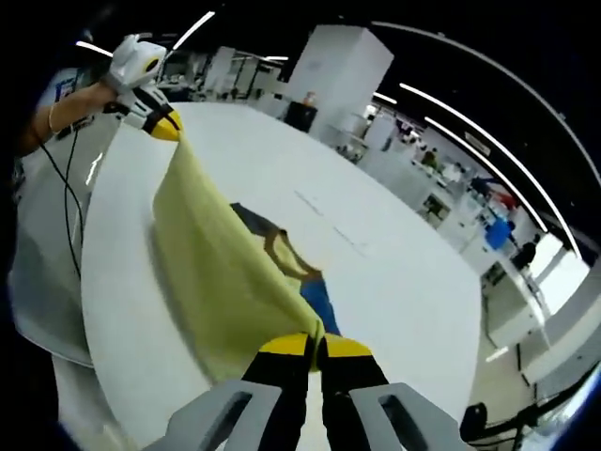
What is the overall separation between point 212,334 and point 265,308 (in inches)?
3.44

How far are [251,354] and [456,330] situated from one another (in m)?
0.533

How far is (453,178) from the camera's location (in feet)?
14.376

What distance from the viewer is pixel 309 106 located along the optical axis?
7.562 ft

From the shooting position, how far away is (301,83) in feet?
7.708

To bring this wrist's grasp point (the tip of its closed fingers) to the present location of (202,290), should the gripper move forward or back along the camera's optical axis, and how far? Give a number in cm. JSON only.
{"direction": "forward", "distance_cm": 4.4}

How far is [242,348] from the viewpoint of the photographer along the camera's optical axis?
142mm

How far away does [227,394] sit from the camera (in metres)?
0.050

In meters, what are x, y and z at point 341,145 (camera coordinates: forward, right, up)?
(2.886, 0.476, 1.539)

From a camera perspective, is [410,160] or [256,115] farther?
[410,160]

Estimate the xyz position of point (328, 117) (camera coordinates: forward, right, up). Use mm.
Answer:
(2499, 245, 1808)

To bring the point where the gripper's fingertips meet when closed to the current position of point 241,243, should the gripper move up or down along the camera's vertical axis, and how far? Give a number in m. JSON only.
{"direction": "up", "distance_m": 0.054}

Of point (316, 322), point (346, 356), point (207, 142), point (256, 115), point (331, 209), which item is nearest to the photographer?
point (346, 356)

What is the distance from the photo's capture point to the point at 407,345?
31.5cm

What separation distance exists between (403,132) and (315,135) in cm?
258.6

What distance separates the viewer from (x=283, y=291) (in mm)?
127

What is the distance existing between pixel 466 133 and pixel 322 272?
258.41 inches

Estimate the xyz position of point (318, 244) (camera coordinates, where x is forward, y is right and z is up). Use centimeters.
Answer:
(43.0, 1.6, -0.6)

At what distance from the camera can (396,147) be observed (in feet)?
6.791

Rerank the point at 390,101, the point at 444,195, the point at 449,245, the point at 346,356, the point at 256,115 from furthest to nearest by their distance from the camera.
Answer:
1. the point at 390,101
2. the point at 444,195
3. the point at 256,115
4. the point at 449,245
5. the point at 346,356

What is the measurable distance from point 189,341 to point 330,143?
3.134m

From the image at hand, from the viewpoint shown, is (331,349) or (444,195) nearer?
(331,349)

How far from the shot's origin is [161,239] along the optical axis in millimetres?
230

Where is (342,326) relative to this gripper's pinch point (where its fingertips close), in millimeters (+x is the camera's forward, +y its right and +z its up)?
(175, 39, -83)

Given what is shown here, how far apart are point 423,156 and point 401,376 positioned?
5.959 m

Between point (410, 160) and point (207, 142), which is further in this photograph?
point (410, 160)

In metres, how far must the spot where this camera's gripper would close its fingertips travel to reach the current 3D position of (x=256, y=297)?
0.053
